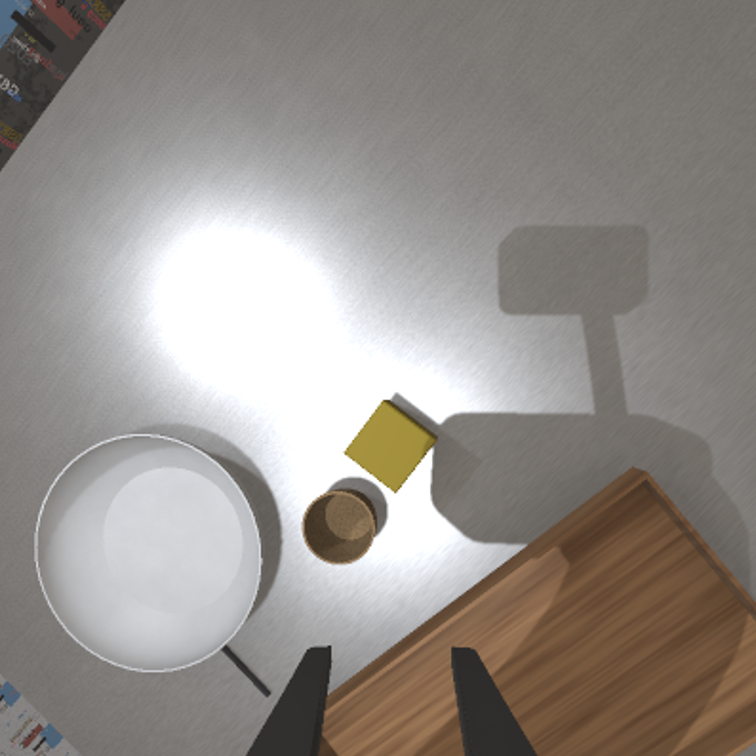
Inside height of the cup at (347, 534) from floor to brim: 0.043 m
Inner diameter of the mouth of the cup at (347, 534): 0.049 m
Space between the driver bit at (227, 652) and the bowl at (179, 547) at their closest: 0.020 m
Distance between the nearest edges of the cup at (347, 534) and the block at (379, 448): 0.018 m
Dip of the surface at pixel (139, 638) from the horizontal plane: 49°
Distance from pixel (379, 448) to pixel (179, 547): 0.194 m
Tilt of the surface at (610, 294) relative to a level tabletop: 0°
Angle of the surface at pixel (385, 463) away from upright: 90°
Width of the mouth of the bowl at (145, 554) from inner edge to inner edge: 0.175 m
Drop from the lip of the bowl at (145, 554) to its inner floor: 0.039 m
